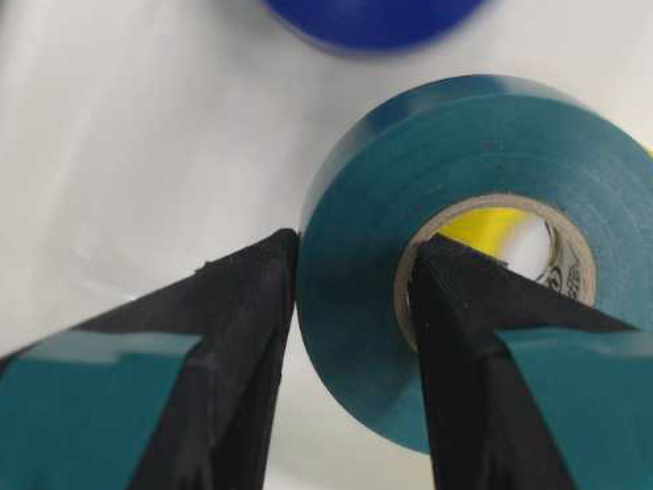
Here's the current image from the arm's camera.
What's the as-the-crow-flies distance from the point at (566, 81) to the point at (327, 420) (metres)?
0.111 metres.
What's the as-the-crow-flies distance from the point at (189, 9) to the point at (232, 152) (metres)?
0.039 metres.
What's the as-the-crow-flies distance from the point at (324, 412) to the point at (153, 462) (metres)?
0.160 metres.
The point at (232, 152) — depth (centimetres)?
22.3 centimetres.
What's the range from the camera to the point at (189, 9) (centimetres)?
21.9 centimetres.
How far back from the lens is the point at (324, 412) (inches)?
9.1 inches.
